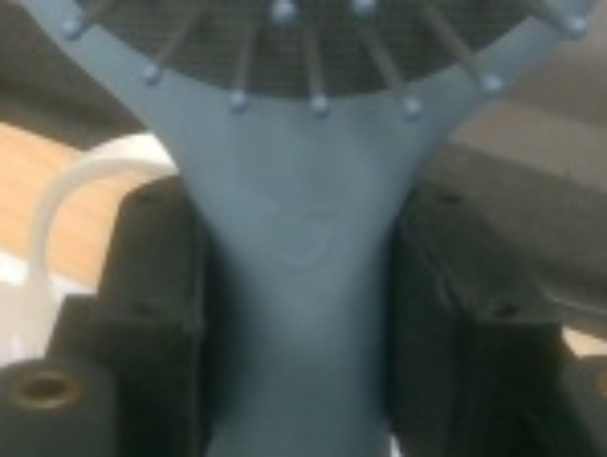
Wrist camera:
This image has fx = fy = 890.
Question: How far would I have to move to get from the point at (307, 18) to the point at (547, 226) in a straight line in centimeters?
Answer: 150.2

Question: I need to know if the point at (38, 112) is closer than 67 cm to the camera.
Answer: No

Question: Tell me how far into the scene the point at (107, 222) sits, measured from the camera. Measure in centimeters.
Answer: 39.1

